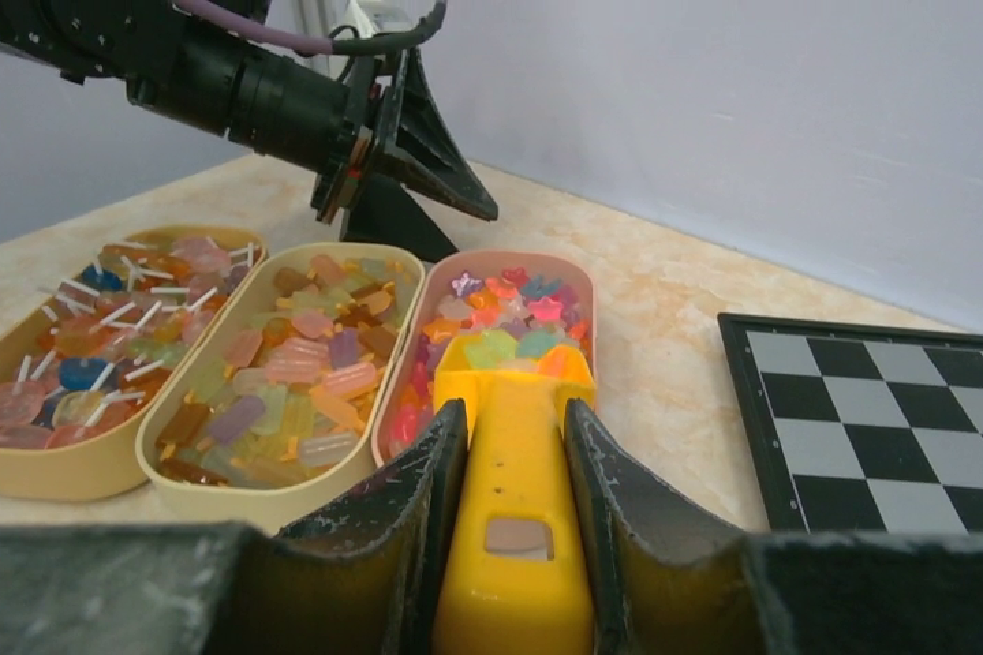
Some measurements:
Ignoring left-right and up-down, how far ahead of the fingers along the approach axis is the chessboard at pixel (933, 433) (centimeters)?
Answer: 7.4 cm
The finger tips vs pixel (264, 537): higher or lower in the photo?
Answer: Higher
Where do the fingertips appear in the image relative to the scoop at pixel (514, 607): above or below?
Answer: Above
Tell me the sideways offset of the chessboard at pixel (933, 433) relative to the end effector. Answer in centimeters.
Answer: Right 20.9 cm
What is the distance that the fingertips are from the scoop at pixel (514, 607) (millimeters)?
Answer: 71 mm
